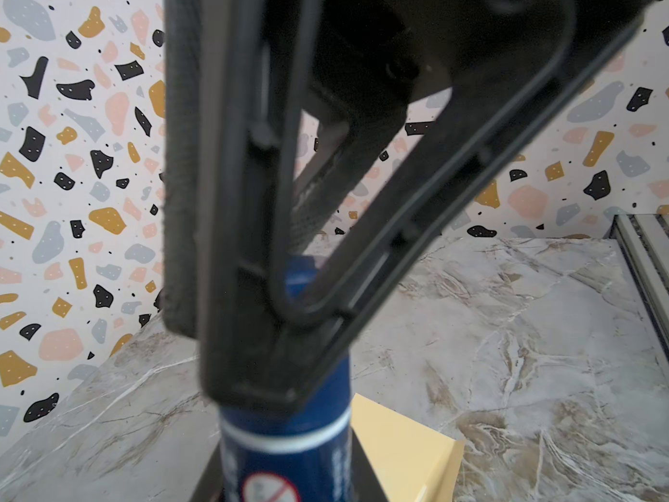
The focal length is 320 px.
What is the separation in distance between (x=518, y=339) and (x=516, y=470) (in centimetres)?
15.2

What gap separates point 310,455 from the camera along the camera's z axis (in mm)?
52

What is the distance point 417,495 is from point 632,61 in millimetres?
586

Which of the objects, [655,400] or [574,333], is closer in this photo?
[655,400]

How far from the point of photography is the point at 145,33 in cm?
58.5

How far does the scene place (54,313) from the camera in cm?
45.5

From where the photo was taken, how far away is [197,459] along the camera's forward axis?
0.338 meters

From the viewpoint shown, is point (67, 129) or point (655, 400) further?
point (67, 129)

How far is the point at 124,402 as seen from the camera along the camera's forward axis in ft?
1.382

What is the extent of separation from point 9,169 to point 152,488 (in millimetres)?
442

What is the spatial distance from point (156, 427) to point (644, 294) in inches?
24.66

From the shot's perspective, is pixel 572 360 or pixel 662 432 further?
pixel 572 360

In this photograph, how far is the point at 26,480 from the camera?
0.342 meters

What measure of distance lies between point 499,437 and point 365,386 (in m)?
0.136

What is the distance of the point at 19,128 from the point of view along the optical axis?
0.413 meters

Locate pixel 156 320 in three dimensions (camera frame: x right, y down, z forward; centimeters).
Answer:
(-33.8, 12.3, 57.0)

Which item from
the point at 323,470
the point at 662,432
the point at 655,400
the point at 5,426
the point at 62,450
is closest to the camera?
the point at 323,470

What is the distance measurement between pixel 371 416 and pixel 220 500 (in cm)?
32.8

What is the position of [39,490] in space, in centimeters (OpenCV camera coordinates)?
(-35.0, 26.5, 33.0)

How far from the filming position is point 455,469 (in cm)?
30.1

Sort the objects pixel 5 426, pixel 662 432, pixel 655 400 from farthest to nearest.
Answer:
pixel 5 426 > pixel 655 400 > pixel 662 432

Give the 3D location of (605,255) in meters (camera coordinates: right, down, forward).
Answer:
(0.381, 0.007, 0.516)

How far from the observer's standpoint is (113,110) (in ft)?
1.752
